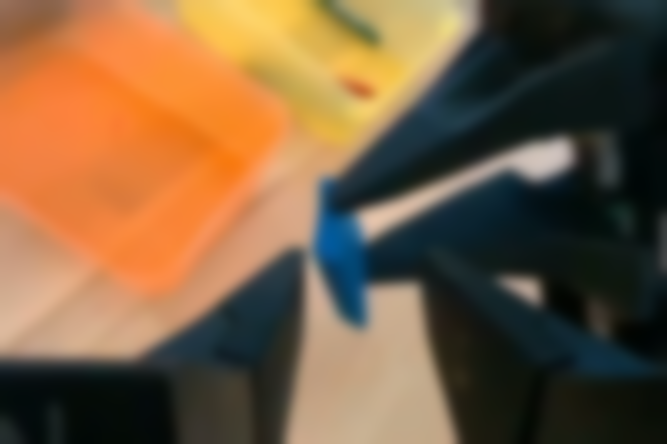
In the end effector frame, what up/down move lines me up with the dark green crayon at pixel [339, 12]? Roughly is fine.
up: 0.06 m
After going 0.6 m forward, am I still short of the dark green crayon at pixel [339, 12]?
no
